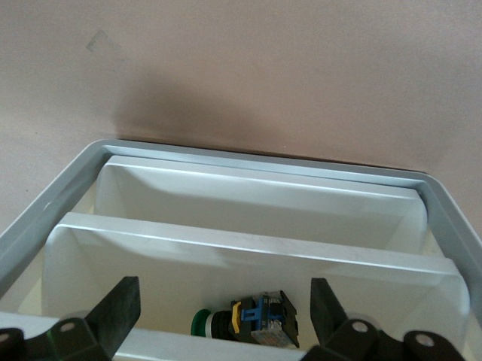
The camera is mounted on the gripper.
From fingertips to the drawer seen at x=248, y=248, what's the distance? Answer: 1.1 inches.
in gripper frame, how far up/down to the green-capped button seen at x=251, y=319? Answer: Down 1.5 inches.
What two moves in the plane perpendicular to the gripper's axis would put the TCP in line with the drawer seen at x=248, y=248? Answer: Right 0.5 inches, then up 0.9 inches.
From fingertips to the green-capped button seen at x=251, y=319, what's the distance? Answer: 2.3 inches.
